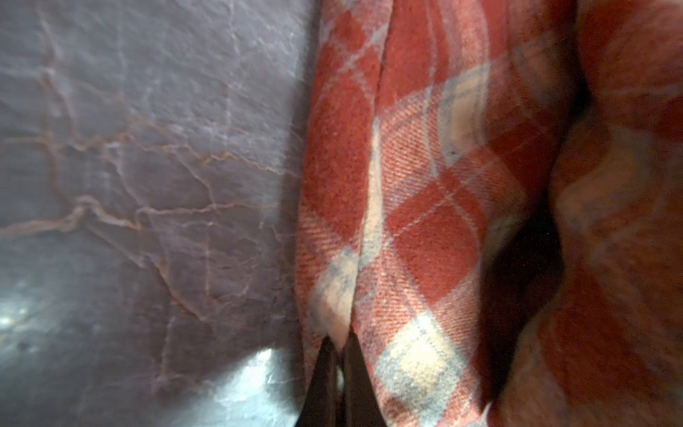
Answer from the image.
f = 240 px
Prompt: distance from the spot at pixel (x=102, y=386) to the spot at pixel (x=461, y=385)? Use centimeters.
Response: 14.7 cm

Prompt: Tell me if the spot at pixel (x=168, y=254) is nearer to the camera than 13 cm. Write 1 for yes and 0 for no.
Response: 1

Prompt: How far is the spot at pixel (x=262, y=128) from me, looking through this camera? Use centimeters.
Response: 8.4 cm

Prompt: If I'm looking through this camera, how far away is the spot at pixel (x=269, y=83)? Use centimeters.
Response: 8.3 cm

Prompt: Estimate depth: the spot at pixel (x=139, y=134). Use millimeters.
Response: 66 mm

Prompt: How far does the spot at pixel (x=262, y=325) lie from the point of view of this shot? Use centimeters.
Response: 9.4 cm

